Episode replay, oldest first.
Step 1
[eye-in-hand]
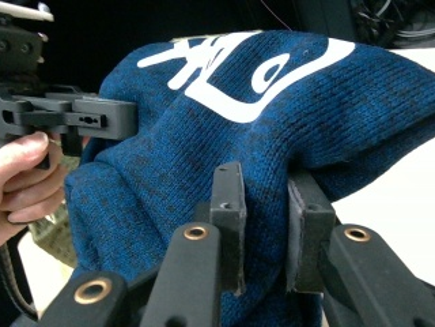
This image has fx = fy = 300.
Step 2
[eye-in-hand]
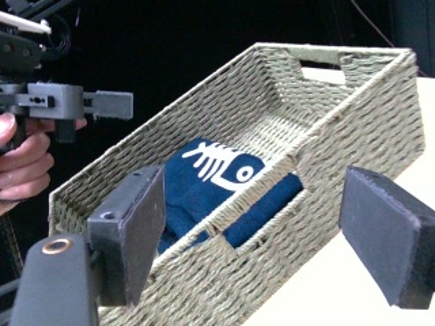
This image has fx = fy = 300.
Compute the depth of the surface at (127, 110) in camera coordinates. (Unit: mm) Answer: From the lens, the surface at (127, 110) is about 285 millimeters away.
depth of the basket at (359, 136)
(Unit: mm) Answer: The camera is separated from the basket at (359, 136) by 263 millimeters.
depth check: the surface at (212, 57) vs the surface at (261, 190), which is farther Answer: Between the surface at (212, 57) and the surface at (261, 190), the more distant from the lens is the surface at (212, 57).
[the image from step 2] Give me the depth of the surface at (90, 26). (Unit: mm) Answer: The depth at the surface at (90, 26) is 884 millimeters.
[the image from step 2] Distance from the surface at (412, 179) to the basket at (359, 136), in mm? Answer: The direct distance between the basket at (359, 136) and the surface at (412, 179) works out to 91 millimeters.
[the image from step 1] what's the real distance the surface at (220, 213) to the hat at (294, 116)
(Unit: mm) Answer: Measured in 3D, the distance from the surface at (220, 213) to the hat at (294, 116) is 36 millimeters.
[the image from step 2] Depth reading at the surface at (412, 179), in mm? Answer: Seen from the camera, the surface at (412, 179) lies at a depth of 299 millimeters.
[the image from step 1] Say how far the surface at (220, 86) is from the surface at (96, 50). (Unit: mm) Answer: The surface at (96, 50) lies at a distance from the surface at (220, 86) of about 1120 millimeters.
